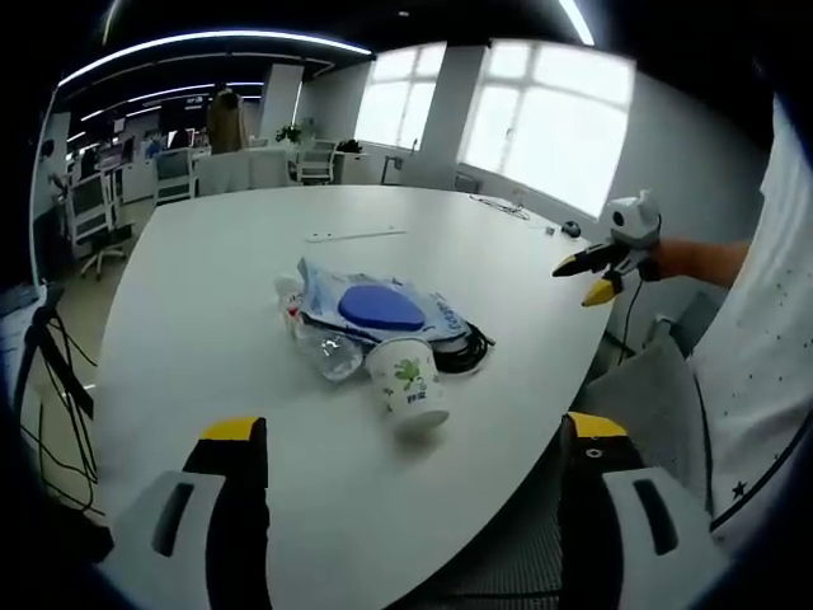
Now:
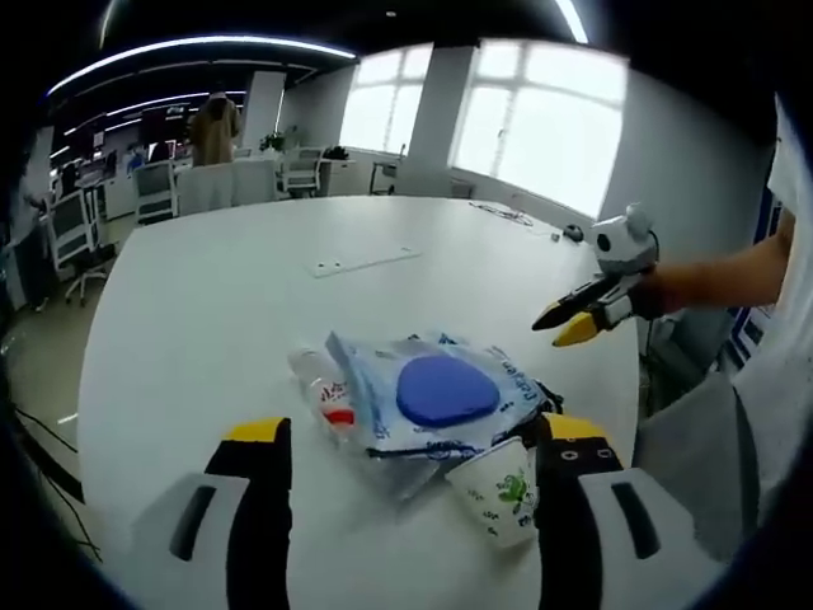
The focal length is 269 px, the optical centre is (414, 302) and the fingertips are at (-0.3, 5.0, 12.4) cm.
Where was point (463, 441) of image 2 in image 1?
[378, 336]
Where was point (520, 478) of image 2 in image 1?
[414, 364]
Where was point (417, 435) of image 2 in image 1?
[342, 321]
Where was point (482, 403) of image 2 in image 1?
[405, 320]
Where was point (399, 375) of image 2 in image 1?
[345, 291]
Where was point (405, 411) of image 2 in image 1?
[341, 310]
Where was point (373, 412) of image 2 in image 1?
[315, 300]
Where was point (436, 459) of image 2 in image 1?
[352, 339]
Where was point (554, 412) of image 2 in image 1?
[482, 348]
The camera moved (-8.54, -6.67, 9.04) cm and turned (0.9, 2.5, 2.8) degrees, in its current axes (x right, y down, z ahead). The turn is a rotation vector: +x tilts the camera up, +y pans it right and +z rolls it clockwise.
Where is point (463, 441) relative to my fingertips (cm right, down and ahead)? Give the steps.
Match in image 1: (378, 336)
Lens distortion: too large to triangulate
Depth ≈ 19.3 cm
Right of the camera ≈ 3.9 cm
Down from the camera ≈ 11.2 cm
From the fingertips = (right, down, depth) - fingertips = (3.9, 11.2, 19.3) - (-0.3, 5.0, 12.4) = (4.2, 6.2, 6.9) cm
Between the fingers? no
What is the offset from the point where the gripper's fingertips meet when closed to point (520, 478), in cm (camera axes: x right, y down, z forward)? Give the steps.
Match in image 1: (414, 364)
Lens distortion: too large to triangulate
Depth ≈ 15.3 cm
Right of the camera ≈ 7.7 cm
Down from the camera ≈ 12.7 cm
From the fingertips = (right, down, depth) - fingertips = (7.7, 12.7, 15.3) - (-0.3, 5.0, 12.4) = (8.0, 7.7, 2.9) cm
Between the fingers? no
